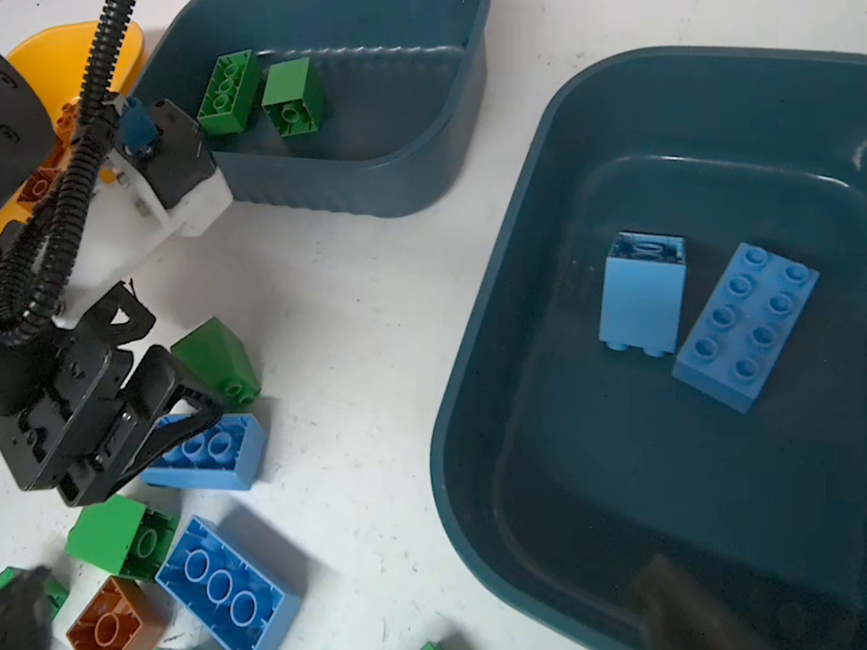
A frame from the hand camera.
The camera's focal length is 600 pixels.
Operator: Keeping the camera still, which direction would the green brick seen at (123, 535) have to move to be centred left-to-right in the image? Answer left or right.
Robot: right
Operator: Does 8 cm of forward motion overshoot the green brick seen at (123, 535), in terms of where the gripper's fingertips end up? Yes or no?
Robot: No
